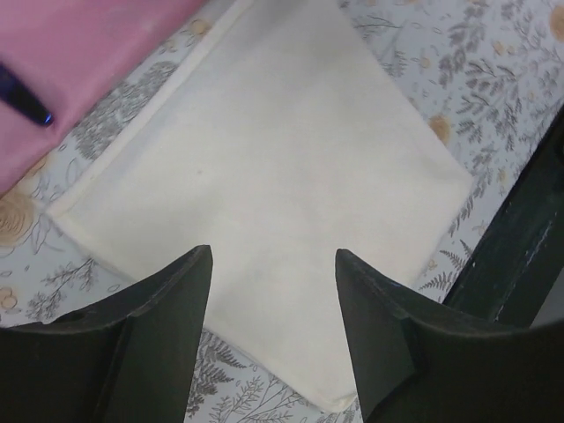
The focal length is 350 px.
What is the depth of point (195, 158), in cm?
24.6
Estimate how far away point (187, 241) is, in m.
0.247
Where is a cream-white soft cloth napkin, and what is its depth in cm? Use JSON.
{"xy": [278, 153], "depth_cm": 26.8}
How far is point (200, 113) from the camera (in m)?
0.246
